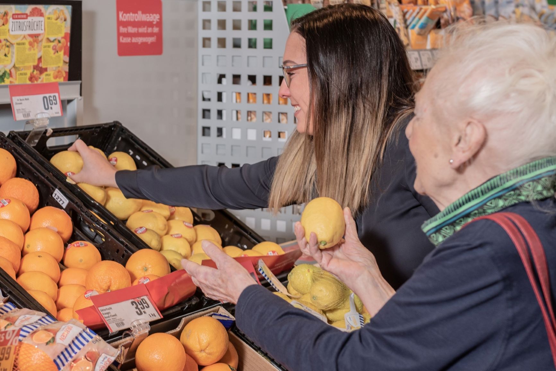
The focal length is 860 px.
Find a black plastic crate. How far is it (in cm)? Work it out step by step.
Position in the image: (142, 159)
Endpoints: (10, 132), (259, 241)
Size in pixels = √((259 - 10)² + (241 - 132)²) = 272 px
Actual size ≈ 55.6 cm
Depth = focal length × actual size / size in pixels = 860 × 55.6 / 272 = 175.8 cm
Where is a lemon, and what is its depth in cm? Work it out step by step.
Position in the image: (324, 221)
Endpoints: (315, 198), (333, 246)
Size in pixels = √((333 - 315)² + (246 - 198)²) = 51 px
Actual size ≈ 7.3 cm
Depth = focal length × actual size / size in pixels = 860 × 7.3 / 51 = 123.1 cm
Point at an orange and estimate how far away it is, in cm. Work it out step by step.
Position in the image: (205, 340)
Endpoints: (191, 321), (218, 359)
Size in pixels = √((218 - 191)² + (359 - 321)²) = 47 px
Actual size ≈ 7.2 cm
Depth = focal length × actual size / size in pixels = 860 × 7.2 / 47 = 131.7 cm
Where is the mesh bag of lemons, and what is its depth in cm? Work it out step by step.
Position in the image: (323, 295)
Endpoints: (288, 275), (369, 321)
Size in pixels = √((369 - 288)² + (321 - 275)²) = 93 px
Actual size ≈ 14.9 cm
Depth = focal length × actual size / size in pixels = 860 × 14.9 / 93 = 137.8 cm
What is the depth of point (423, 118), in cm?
104.4
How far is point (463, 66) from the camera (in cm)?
100.8
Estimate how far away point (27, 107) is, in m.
1.581
